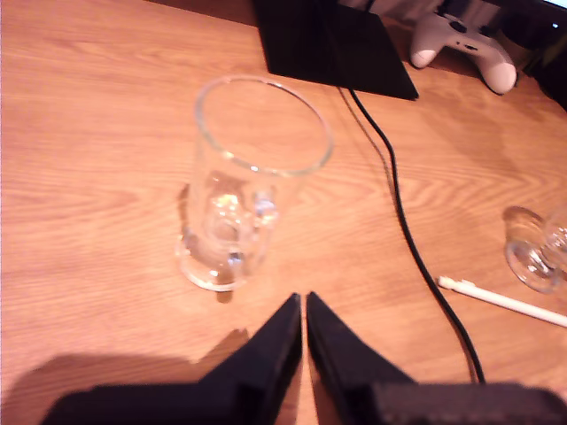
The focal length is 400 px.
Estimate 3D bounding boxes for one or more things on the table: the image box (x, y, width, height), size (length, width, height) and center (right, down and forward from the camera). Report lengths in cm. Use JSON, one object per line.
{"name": "clear glass mug", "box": [175, 76, 158, 215], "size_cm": [6.2, 6.1, 11.6], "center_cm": [-2.4, -0.6, 22.0]}

